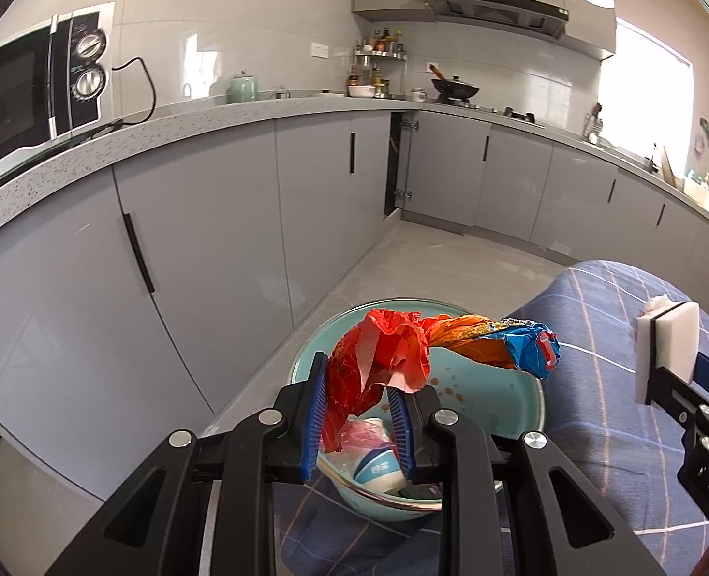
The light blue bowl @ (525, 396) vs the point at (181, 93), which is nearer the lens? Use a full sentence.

Depth-wise, of the light blue bowl @ (525, 396) and the point at (181, 93), the nearer is the light blue bowl @ (525, 396).

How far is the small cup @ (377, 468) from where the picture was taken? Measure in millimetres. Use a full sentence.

Relative to the camera, the small cup @ (377, 468) sits at a depth of 276 mm.

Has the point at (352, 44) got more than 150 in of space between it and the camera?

no

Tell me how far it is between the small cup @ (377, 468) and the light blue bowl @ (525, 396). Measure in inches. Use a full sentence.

Going straight from the small cup @ (377, 468) to the light blue bowl @ (525, 396) covers 6.6 in.

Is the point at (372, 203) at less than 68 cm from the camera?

no

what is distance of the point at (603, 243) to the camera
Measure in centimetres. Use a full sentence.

Seen from the camera, the point at (603, 243) lies at a depth of 135.1 cm.

